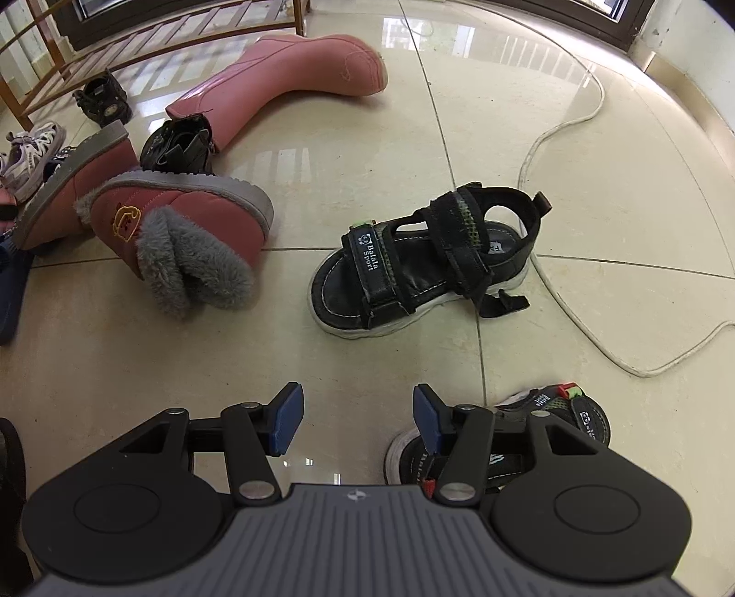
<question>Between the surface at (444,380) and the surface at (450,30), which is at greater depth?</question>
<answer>The surface at (450,30)</answer>
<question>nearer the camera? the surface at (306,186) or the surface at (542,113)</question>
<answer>The surface at (306,186)</answer>
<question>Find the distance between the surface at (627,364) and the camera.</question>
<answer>26.6cm</answer>
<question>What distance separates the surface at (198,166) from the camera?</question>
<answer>27.7cm</answer>
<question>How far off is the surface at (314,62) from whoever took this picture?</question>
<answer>32.4cm</answer>
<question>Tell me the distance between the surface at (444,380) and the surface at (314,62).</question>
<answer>37.2cm</answer>
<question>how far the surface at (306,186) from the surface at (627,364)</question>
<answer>38.1cm</answer>
